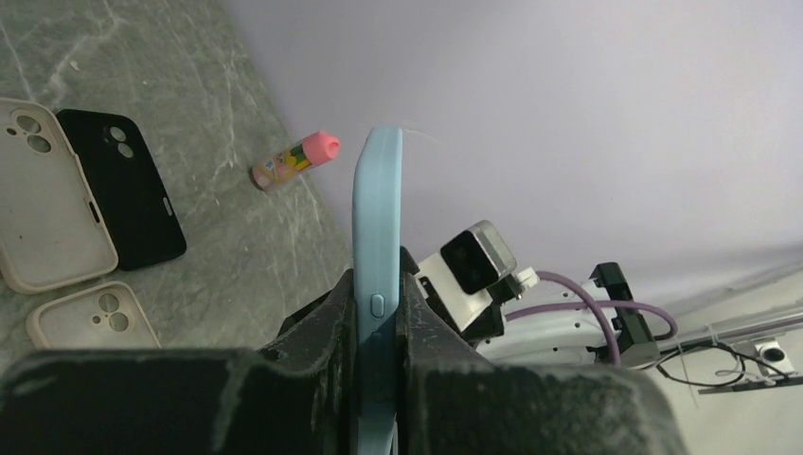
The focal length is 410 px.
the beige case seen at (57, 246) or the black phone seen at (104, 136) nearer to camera the beige case
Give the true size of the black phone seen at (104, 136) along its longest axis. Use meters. 0.154m
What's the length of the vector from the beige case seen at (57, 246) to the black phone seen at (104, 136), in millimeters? 125mm
